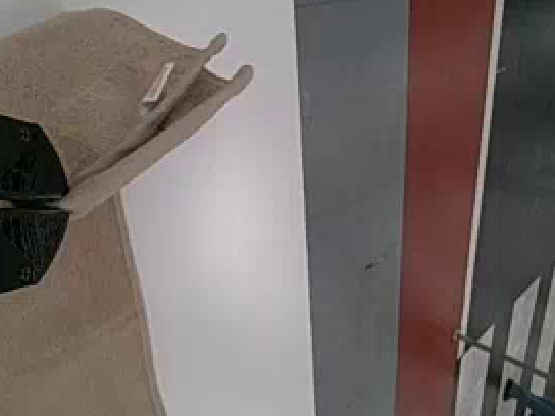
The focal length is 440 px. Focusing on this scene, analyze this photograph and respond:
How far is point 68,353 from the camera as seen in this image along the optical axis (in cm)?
36.7

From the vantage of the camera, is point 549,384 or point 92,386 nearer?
point 92,386

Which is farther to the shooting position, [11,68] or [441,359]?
[441,359]

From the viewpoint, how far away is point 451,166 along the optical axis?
2714mm

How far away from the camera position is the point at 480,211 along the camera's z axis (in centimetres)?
317.2

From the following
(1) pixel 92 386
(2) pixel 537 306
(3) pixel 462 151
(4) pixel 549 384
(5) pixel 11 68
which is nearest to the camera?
(5) pixel 11 68

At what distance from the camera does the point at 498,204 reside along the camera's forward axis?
3384 mm

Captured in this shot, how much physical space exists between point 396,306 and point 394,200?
0.69 m

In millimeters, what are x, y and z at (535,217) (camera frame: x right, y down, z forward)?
(2177, 77, 4083)

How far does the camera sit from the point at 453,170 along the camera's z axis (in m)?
2.74

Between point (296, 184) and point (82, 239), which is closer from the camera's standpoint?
point (82, 239)

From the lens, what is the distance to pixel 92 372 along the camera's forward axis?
39.0 centimetres

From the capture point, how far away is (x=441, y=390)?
3.52 metres

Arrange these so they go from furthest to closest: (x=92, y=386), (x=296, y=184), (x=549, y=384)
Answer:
(x=549, y=384) > (x=296, y=184) > (x=92, y=386)

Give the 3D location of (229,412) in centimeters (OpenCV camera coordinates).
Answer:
(-6.1, 25.9, 55.5)

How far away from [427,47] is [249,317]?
2.04 m

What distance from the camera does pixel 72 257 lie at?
351mm

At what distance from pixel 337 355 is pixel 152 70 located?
221.1cm

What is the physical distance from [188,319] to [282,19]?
33.1 cm

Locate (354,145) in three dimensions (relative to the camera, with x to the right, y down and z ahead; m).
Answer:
(0.325, -0.272, 1.985)

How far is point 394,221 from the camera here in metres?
2.39

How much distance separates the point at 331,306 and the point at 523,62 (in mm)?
2136

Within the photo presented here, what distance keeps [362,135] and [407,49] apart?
18.40 inches
